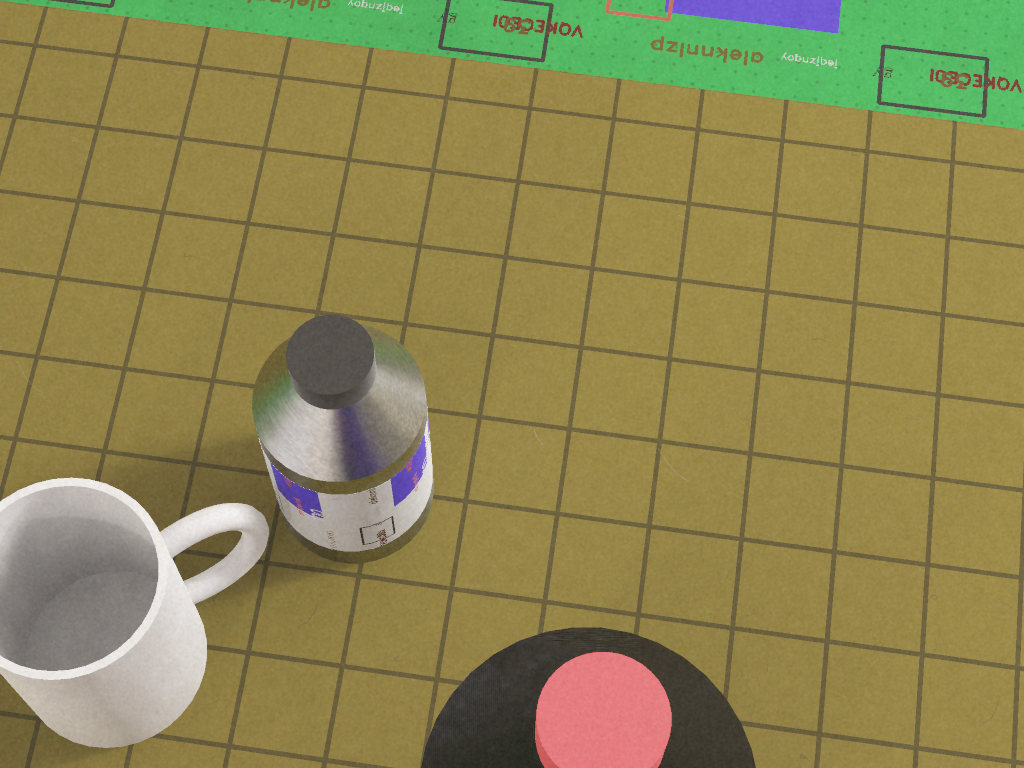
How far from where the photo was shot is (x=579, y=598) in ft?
2.518

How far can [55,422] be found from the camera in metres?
0.796

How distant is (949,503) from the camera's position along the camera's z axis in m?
0.784

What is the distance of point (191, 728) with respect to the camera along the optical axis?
2.448 feet

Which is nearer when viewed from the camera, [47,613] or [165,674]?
[165,674]

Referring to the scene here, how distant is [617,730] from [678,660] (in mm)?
83

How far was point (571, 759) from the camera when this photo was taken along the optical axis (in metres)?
0.429

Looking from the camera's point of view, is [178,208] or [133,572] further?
[178,208]

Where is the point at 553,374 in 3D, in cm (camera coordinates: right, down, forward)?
(1.7, -0.4, 80.6)

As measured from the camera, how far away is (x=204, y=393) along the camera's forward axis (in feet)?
2.630

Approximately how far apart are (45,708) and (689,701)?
299 millimetres

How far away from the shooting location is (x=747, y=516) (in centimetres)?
78.2

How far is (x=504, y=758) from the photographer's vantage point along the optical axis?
0.466 m

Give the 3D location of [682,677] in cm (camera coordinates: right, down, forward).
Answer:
(4.4, 7.5, 49.9)

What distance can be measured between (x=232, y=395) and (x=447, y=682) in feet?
0.492

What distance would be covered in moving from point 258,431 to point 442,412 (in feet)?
0.394

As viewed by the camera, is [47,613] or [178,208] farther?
[178,208]

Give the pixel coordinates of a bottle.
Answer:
(346, 439)
